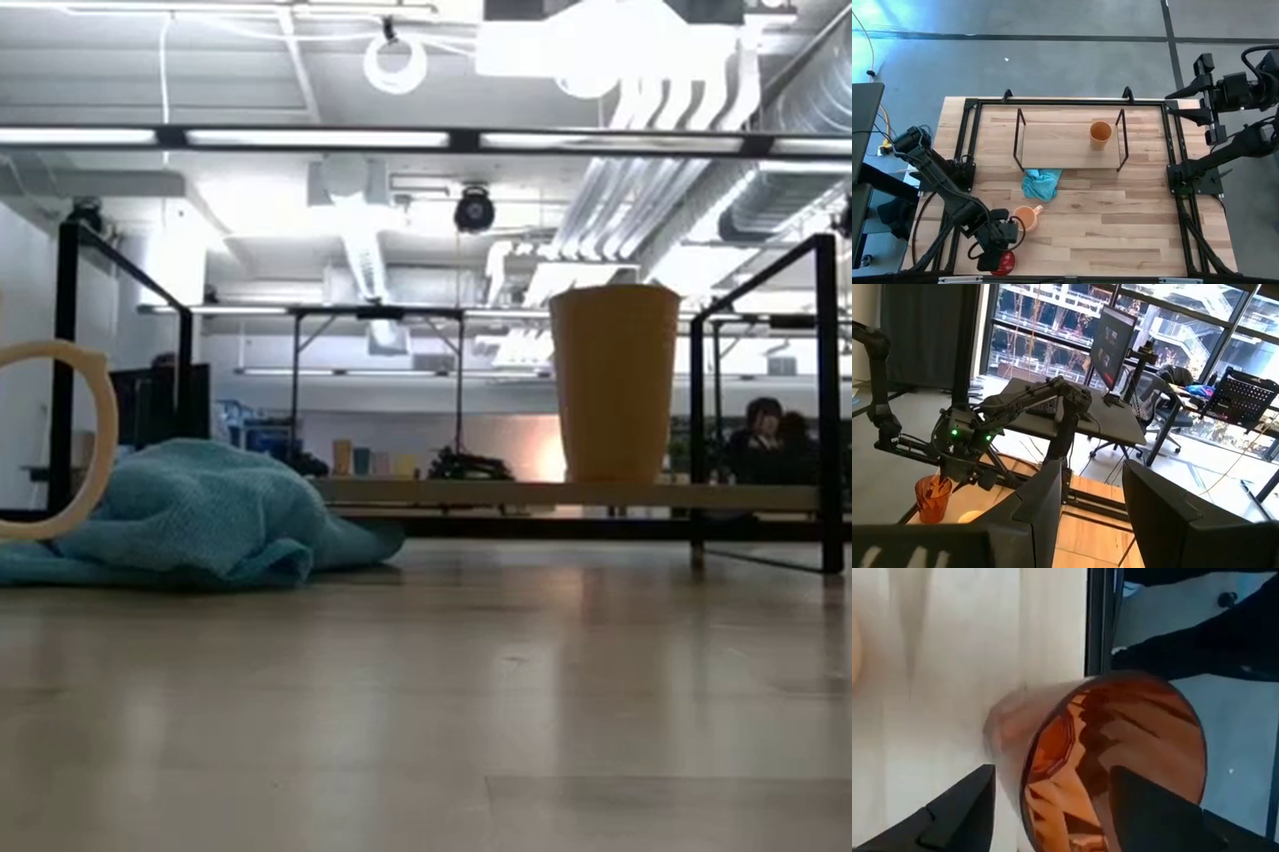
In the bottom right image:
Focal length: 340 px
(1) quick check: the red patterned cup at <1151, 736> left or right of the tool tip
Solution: Hmm, right.
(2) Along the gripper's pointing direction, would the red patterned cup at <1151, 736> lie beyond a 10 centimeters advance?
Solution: no
